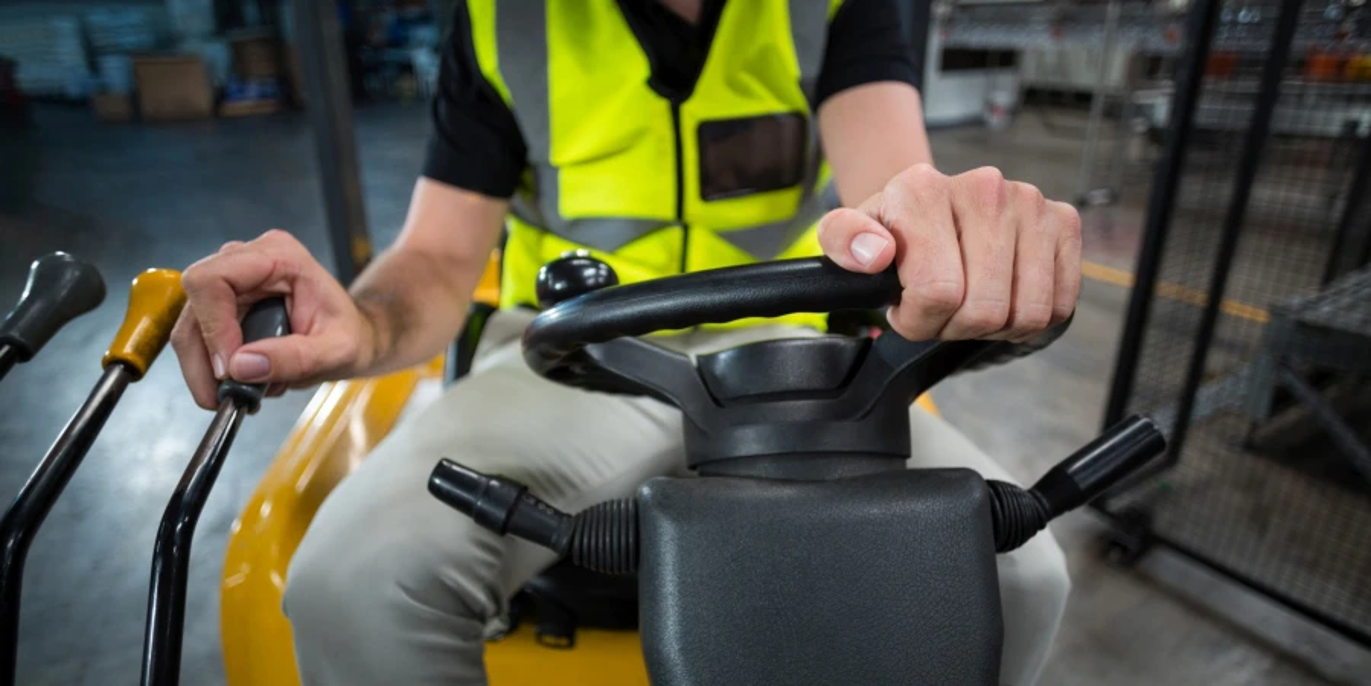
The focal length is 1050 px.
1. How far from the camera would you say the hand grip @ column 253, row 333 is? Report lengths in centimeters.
Maybe 61.5 cm.
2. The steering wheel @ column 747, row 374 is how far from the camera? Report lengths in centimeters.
Roughly 55.8 cm.
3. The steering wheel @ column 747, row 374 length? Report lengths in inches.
Estimated 10.9 in.
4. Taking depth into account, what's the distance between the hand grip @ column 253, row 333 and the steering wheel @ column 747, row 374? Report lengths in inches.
roughly 11.5 in
